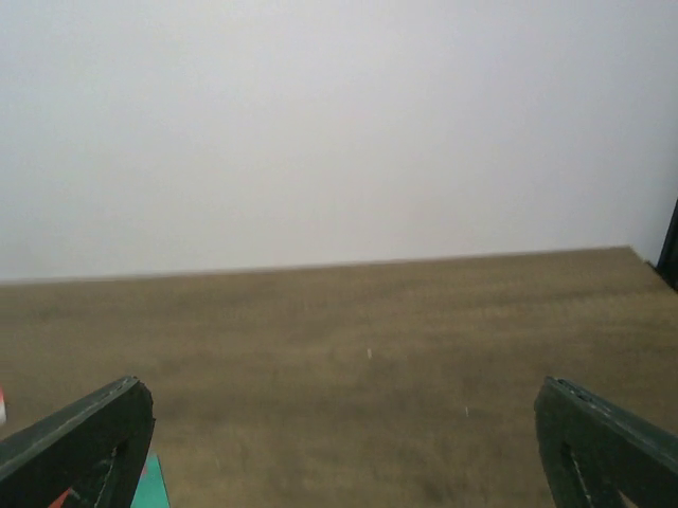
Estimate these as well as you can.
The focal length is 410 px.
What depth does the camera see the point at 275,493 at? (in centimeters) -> I'd say 28.7 centimeters.
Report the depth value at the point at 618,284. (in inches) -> Its depth is about 16.8 inches.
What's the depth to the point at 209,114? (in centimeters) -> 46.2 centimeters from the camera.
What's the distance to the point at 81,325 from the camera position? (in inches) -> Somewhere near 19.8 inches.
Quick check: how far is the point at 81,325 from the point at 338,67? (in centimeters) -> It comes to 42.9 centimeters.
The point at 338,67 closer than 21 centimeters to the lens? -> nope
